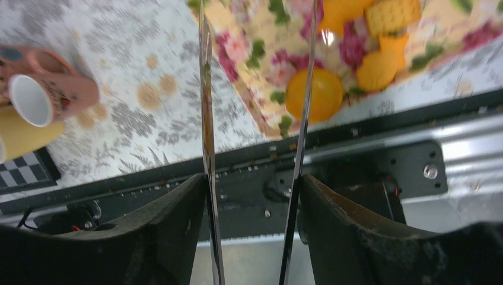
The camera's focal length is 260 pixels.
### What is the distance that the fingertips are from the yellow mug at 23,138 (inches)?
16.8 in

